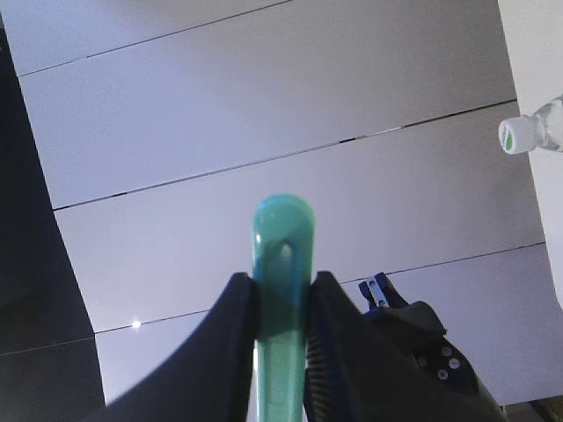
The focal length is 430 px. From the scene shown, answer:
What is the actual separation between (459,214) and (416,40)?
455 mm

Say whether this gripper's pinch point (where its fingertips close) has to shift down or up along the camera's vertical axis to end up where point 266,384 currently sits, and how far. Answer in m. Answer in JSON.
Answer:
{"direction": "down", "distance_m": 0.031}

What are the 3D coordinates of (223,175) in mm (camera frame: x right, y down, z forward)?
(-161, -52, 1178)

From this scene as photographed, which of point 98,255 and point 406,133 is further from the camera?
point 98,255

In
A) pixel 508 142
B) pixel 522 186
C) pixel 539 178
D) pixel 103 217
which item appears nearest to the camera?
pixel 508 142

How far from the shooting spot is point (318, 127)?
1137 millimetres

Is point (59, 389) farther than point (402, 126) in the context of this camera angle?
Yes

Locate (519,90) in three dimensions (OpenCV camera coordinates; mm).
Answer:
(385, -169, 710)

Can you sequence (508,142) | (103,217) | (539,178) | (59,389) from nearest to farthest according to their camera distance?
(508,142)
(539,178)
(103,217)
(59,389)

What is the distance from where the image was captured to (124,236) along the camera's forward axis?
4.048 feet

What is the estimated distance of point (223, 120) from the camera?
116.5 cm

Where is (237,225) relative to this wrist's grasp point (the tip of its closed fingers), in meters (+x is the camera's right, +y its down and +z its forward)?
(-0.124, 0.060, 1.065)

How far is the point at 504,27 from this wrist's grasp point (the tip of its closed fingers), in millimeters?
758

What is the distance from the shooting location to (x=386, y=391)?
0.217 feet

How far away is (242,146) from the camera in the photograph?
1.165 metres

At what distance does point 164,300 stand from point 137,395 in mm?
1235

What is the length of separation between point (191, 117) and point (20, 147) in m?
2.035

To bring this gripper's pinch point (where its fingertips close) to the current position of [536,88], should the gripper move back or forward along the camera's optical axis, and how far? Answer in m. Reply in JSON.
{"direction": "forward", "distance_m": 0.537}

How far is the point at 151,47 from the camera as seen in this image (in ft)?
3.843

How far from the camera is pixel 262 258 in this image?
108 millimetres

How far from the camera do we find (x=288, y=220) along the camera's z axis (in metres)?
0.103

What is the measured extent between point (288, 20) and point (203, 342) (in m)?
1.140

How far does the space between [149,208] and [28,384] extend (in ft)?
7.316

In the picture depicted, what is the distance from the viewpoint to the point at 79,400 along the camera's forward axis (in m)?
2.668

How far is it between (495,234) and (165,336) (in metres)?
0.931

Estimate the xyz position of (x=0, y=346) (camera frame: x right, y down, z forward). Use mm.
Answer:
(-1822, 985, 2806)
